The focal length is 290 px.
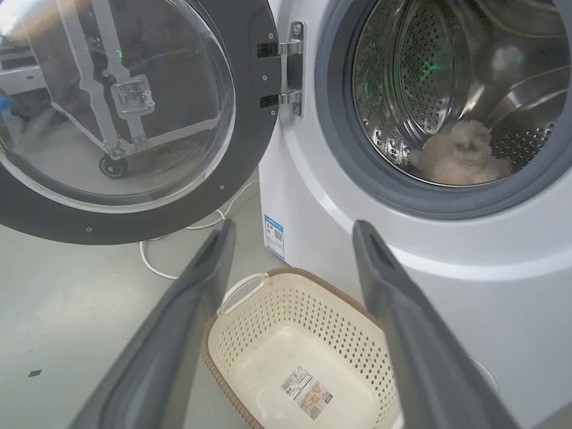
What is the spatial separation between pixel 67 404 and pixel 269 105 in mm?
646

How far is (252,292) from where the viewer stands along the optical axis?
538 mm

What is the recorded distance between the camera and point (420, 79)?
68.6 cm

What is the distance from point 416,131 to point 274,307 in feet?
1.795

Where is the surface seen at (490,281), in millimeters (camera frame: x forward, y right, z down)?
(359, 256, 84)

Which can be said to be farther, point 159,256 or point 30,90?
point 159,256

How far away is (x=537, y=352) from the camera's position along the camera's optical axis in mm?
349

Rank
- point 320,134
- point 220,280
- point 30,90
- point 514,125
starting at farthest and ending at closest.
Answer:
point 514,125 > point 320,134 > point 30,90 > point 220,280

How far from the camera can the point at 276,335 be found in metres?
0.612

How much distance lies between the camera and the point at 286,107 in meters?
0.519

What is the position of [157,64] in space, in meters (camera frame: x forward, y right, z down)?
(0.325, -0.145, -0.170)

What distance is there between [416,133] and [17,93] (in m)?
0.752

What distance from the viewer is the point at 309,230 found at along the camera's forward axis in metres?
0.605

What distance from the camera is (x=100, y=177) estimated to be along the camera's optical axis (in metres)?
0.370

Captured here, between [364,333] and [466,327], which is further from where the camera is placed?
[364,333]

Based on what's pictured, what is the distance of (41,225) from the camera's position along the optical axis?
399mm

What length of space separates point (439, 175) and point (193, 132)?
1.400 feet

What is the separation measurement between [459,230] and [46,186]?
530 mm

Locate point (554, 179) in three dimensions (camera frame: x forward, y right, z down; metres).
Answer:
(0.286, 0.273, -0.035)

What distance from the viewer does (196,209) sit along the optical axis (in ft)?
1.634

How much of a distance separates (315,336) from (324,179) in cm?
32.3

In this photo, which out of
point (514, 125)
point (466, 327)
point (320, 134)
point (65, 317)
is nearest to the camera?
point (466, 327)
